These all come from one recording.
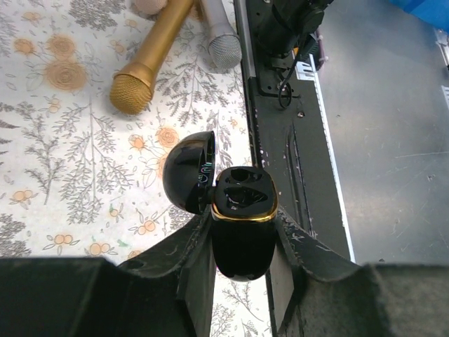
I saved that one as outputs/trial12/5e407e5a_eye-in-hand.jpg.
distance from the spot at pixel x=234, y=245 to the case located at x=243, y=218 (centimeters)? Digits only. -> 1.2
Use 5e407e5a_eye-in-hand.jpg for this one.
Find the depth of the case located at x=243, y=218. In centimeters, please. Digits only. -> 10.5
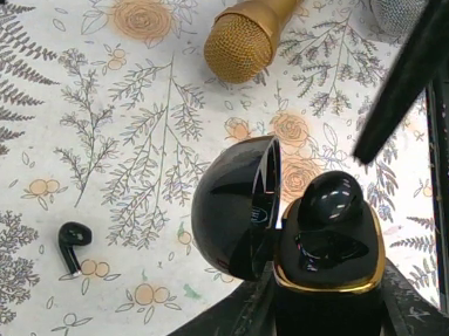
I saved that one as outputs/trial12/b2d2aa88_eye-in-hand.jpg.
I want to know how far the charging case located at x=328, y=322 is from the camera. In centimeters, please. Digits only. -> 9.1
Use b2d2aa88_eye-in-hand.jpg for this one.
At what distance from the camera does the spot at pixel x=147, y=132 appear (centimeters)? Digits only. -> 36.7
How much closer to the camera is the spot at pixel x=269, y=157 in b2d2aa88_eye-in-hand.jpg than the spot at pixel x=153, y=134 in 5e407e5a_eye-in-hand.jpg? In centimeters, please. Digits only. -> 28.0
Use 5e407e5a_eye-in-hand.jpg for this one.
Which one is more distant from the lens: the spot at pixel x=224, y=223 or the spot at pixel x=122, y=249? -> spot at pixel x=122, y=249
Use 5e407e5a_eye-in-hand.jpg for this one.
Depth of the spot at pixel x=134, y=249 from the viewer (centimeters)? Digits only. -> 34.5
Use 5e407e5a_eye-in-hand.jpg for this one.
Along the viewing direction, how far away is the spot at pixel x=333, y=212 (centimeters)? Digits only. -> 43.7
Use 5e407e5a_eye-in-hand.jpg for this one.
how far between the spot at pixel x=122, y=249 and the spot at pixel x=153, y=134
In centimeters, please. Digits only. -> 14.3
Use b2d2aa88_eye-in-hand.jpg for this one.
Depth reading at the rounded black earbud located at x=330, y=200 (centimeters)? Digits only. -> 11.0
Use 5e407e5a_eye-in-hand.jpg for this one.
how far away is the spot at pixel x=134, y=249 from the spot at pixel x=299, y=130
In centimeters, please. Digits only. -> 29.1
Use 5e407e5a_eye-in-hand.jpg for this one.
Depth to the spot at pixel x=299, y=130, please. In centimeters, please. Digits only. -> 46.5
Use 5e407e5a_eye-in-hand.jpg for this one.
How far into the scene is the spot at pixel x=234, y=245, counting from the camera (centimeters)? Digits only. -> 10.9
